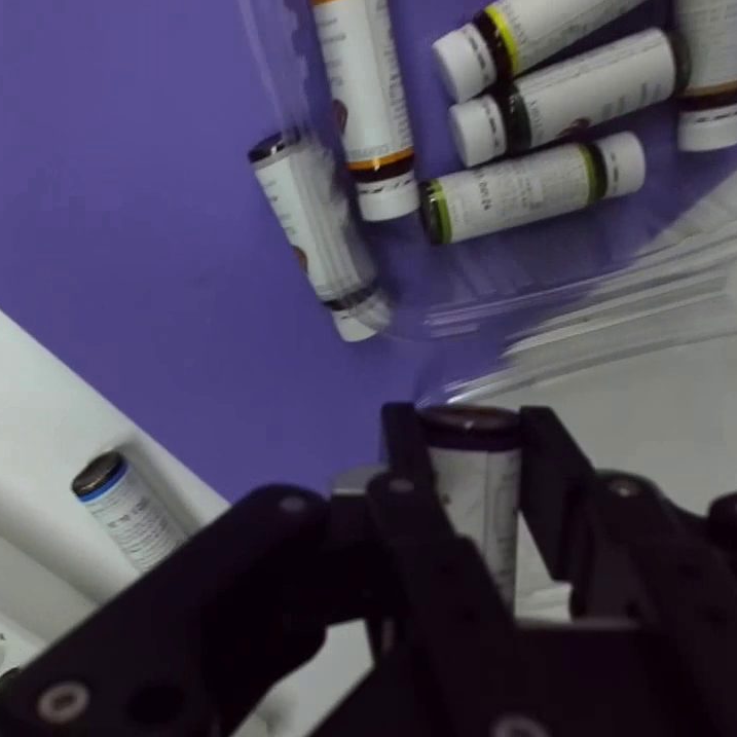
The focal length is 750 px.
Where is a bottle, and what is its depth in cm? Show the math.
Pixel: (626, 75)
Opposite edges: (454, 141), (686, 53)
Apparent span = sqrt((686 - 454)^2 + (141 - 53)^2) = 248 px
Actual span: about 8.1 cm
Distance = focal length * actual span / apparent span = 750 * 8.1 / 248 = 24.5 cm
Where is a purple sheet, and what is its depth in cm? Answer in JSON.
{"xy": [41, 123], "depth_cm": 26.4}
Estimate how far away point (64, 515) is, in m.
0.328
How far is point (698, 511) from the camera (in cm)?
35.4
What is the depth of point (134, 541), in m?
0.311
